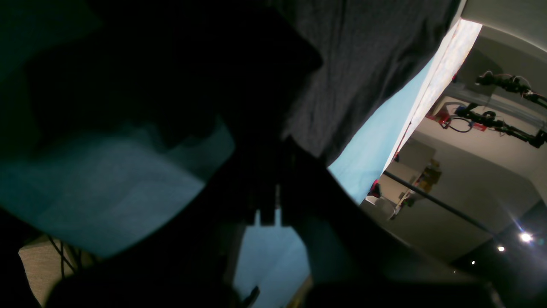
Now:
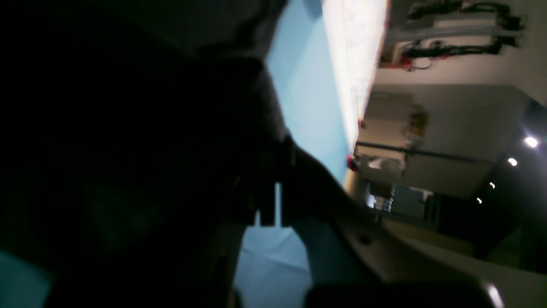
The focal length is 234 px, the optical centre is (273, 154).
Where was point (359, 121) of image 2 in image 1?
[395, 154]
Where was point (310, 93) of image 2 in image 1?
[395, 114]
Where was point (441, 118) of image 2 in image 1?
[452, 183]
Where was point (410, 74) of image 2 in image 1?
[443, 130]
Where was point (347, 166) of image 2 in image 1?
[370, 189]
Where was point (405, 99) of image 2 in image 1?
[427, 151]
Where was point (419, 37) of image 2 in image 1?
[478, 101]
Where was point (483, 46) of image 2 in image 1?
[529, 135]
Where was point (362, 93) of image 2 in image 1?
[410, 131]
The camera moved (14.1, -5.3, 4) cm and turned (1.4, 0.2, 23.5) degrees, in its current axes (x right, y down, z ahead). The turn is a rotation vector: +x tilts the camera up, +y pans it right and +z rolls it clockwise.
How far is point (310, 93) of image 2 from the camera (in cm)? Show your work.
Match in image 1: (395, 114)
Lens distortion: small
Without the rotation = (395, 114) rotated by (-1.4, -0.2, -23.5) degrees = (369, 75)
Parallax in x = 369 - 310 = 59 px
Pixels from centre = 369 - 273 = 96 px
Depth = (focal length · move right - pixels from centre · move ahead) / parallax = (234 · 14.1 - 96 · 4) / 59 = (3299.4 - 384) / 59 = 2915.4 / 59 = 49.4 cm
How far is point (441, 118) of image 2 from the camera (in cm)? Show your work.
Match in image 1: (452, 183)
Lens distortion: small
Without the rotation = (452, 183) rotated by (-1.4, -0.2, -23.5) degrees = (449, 115)
Parallax in x = 449 - 441 = 8 px, too small to triangulate
Estimated depth ≈ 373.7 cm
